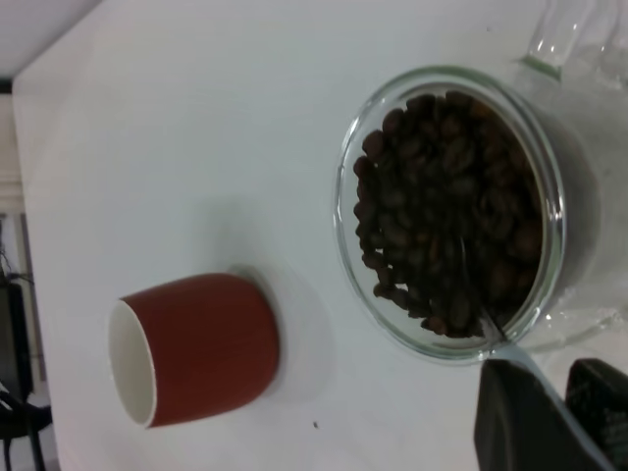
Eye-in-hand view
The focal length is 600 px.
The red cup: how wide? 0.111 m
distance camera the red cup 0.352 m
